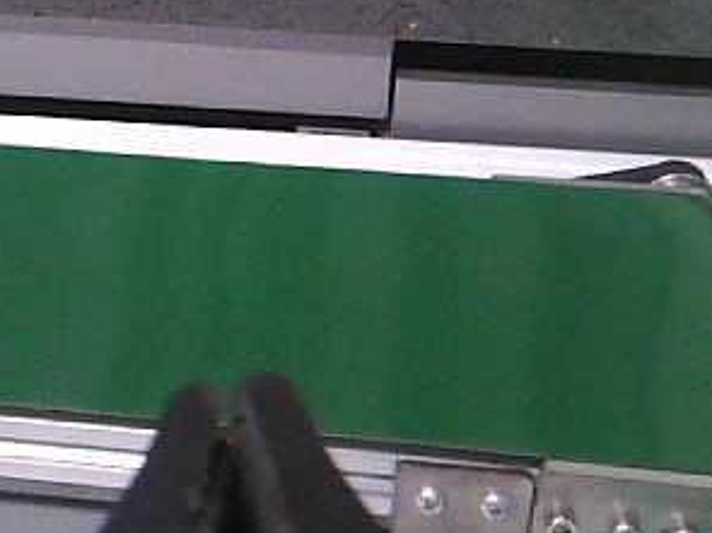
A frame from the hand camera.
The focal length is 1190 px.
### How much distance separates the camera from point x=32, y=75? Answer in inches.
23.8 inches.

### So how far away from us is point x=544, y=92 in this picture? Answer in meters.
0.609 meters.

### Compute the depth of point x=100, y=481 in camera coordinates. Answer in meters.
0.307 meters.

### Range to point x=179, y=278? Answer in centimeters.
35.9 centimeters.

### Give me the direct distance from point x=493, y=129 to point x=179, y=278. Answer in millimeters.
299 millimeters.

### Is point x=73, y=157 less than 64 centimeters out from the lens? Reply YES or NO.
YES.

